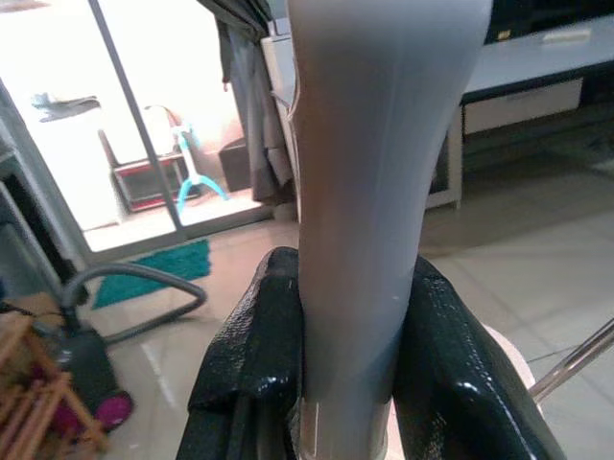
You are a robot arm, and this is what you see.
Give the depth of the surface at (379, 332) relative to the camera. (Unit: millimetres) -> About 66 millimetres from the camera.
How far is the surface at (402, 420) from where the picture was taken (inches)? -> Approximately 3 inches.
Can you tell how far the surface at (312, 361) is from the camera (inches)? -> Its depth is about 3 inches.
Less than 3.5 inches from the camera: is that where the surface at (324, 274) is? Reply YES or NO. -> YES.
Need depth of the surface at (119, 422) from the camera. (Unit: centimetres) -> Somewhere near 98 centimetres.
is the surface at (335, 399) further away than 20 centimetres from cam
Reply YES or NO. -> NO.
